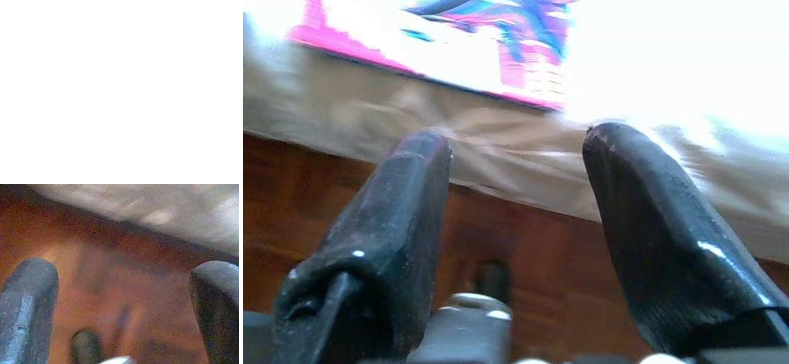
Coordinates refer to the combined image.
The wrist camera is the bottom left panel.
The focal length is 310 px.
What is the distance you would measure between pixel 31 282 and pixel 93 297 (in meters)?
0.585

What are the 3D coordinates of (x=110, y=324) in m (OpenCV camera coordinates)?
(-0.023, 0.110, 0.665)

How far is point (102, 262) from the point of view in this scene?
0.664 m

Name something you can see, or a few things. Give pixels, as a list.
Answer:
- wooden floor [12, 228]

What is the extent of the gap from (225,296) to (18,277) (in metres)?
0.056

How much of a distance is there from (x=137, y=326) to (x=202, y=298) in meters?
0.588

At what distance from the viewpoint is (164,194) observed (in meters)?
0.404

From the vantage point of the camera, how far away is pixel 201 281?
0.097 m

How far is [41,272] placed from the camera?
0.089 meters

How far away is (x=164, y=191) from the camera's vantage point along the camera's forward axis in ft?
1.295

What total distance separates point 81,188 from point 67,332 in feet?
1.099

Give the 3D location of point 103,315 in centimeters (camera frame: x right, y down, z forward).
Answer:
(-3.7, 9.0, 66.3)

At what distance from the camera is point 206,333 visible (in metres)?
0.094

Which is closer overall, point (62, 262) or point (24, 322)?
point (24, 322)

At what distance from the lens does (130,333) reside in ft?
2.206

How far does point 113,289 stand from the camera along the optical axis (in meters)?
0.667
